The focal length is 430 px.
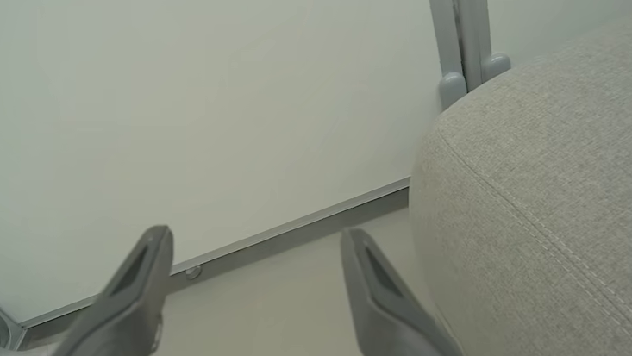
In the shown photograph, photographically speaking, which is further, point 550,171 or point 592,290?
point 550,171

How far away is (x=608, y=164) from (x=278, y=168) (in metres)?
0.50

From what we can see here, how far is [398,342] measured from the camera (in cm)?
7.8

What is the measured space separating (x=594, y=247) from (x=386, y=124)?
0.48 metres

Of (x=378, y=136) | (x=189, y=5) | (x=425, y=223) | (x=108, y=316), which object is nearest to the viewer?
(x=108, y=316)

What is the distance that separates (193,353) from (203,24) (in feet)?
1.76

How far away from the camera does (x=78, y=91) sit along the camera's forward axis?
0.59 metres

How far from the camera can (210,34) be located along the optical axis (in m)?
0.60

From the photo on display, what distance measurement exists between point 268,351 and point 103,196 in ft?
1.26

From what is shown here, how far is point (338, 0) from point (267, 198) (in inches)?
13.15

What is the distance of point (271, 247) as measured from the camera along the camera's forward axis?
863mm

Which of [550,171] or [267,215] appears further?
[267,215]

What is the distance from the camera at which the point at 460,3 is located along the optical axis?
655 mm

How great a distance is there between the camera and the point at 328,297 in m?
0.71

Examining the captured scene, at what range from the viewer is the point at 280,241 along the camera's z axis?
872 millimetres

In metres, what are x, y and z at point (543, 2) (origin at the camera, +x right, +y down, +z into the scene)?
(0.319, -0.249, 0.672)

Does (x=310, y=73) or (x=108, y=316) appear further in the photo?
(x=310, y=73)

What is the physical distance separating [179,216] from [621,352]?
25.22 inches

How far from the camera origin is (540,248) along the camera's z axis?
28.7 centimetres

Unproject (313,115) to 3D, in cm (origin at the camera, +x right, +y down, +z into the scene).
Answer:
(-0.6, -9.7, 69.0)

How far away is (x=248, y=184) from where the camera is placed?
729 millimetres

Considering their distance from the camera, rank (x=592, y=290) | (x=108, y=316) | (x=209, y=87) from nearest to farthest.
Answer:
1. (x=108, y=316)
2. (x=592, y=290)
3. (x=209, y=87)

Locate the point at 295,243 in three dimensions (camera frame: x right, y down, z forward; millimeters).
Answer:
(-42, 134, 854)
